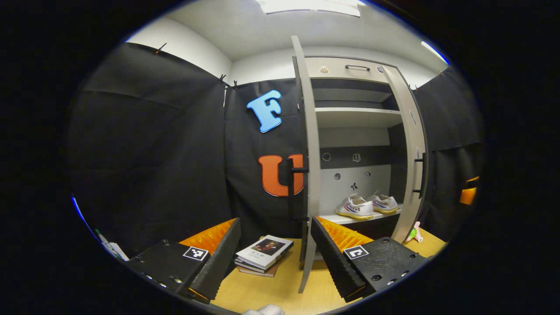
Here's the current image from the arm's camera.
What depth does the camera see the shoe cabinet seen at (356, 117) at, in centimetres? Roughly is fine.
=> 47 centimeters.
